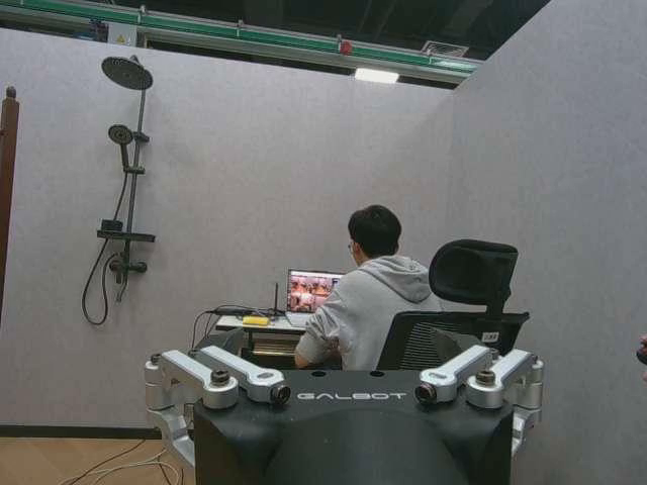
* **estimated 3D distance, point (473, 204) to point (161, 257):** 1.7 m
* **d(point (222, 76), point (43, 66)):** 0.9 m
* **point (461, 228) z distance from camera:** 2.2 m
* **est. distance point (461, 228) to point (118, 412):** 2.1 m
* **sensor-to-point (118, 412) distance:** 2.1 m
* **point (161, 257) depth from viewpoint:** 2.2 m
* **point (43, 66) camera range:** 2.1 m
